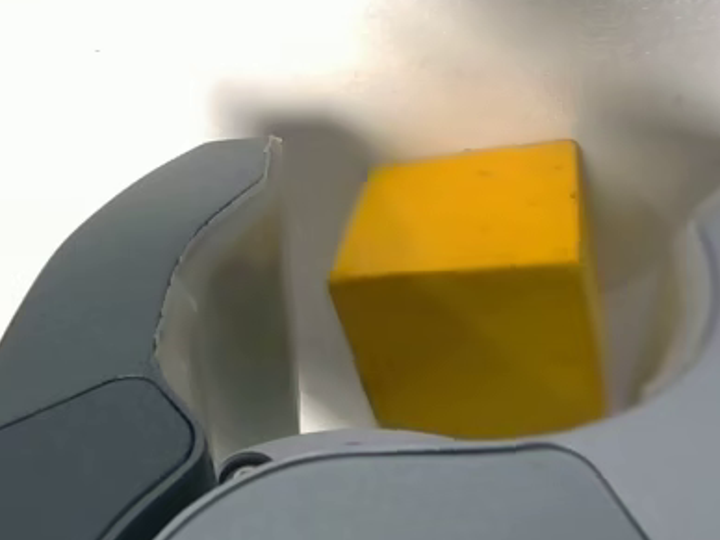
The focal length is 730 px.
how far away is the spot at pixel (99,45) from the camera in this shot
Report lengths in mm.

150 millimetres from the camera.

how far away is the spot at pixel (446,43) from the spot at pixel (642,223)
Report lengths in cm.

My estimate is 5.3 centimetres.

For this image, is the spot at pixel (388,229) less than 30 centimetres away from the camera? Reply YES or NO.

YES

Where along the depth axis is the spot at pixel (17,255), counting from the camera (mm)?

Maybe 196 millimetres.

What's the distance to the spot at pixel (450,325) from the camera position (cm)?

Its depth is about 11.8 centimetres.

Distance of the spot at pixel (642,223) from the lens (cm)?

Its depth is about 14.8 centimetres.

